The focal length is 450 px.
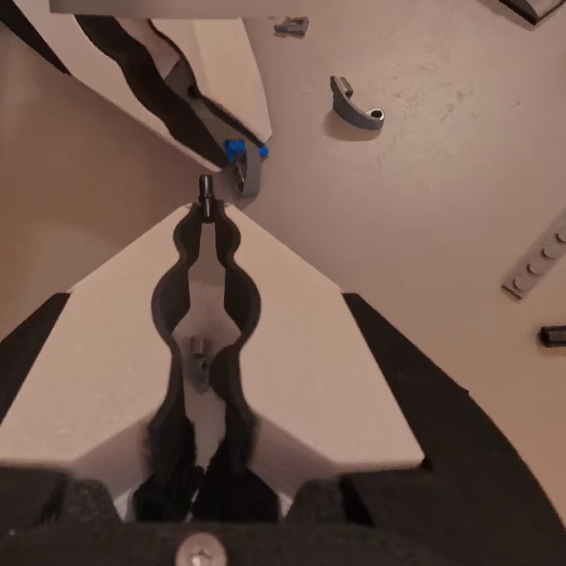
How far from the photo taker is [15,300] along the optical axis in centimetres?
21.0

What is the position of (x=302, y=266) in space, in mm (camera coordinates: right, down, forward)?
(4, -4, 105)

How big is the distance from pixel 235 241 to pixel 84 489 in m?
0.07

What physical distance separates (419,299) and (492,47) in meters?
0.12

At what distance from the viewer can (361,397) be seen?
7.8 centimetres

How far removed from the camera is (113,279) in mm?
93

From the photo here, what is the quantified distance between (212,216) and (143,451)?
0.08 metres

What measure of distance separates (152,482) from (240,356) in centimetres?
13.7

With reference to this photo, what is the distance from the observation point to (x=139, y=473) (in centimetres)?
7.1

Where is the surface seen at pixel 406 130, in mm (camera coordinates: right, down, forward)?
(53, -68, 207)

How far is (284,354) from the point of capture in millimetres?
82

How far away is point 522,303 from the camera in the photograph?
0.623 ft

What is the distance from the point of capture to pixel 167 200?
0.21 meters

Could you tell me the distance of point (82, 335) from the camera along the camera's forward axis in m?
0.08

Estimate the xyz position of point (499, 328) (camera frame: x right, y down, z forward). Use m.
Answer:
(0.079, 0.016, 0.189)

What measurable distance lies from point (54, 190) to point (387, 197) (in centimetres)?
16.6

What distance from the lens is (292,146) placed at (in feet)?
0.69
